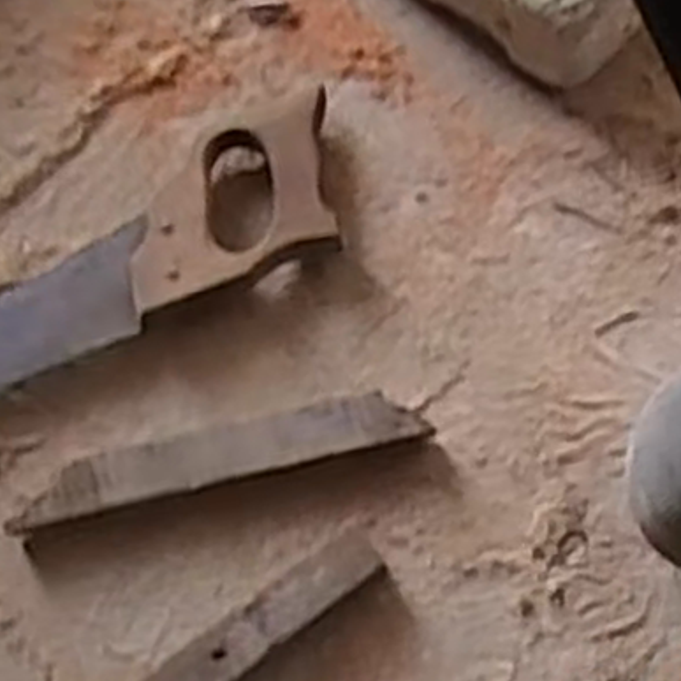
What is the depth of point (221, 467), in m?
0.645
